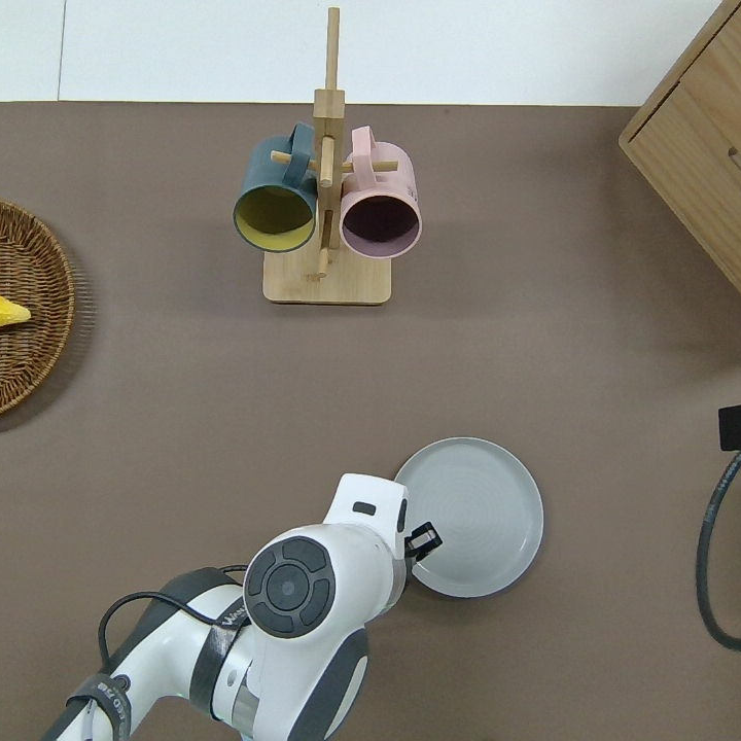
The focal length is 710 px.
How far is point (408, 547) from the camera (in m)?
0.719
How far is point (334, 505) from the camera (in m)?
0.667
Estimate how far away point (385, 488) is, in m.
0.661
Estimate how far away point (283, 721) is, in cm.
52.7
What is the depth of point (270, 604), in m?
0.511
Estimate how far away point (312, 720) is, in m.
0.529
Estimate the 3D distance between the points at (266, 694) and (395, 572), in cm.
15.5
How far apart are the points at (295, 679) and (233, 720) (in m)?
0.071
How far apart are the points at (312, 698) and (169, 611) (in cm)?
13.5
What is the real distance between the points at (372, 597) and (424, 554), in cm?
21.9
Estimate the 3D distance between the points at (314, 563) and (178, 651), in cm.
14.3
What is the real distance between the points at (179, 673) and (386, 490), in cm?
23.2
